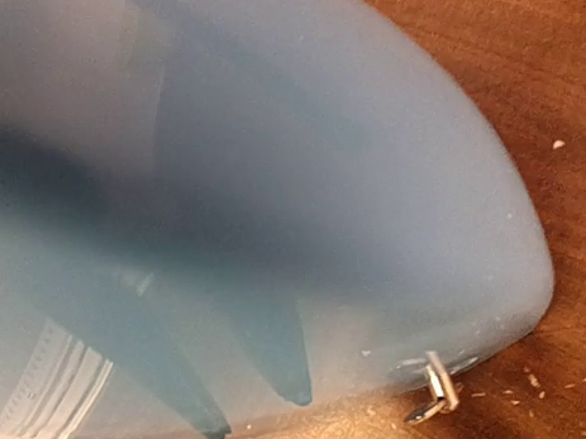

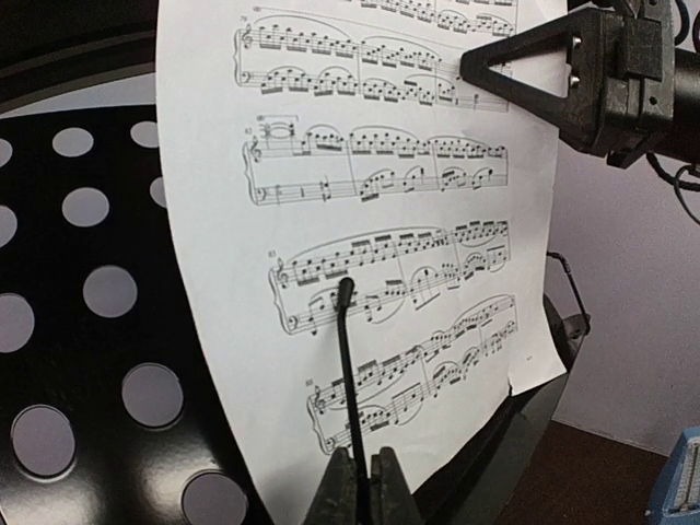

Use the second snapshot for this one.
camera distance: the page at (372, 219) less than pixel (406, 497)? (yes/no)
no

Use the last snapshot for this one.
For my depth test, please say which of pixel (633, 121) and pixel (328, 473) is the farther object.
pixel (633, 121)

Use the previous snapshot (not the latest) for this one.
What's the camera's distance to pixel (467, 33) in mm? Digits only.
146

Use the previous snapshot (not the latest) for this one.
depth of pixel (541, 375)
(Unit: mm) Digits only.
110

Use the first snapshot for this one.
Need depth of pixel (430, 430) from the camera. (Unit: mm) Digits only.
123

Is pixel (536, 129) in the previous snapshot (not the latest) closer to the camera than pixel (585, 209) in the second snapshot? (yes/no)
yes

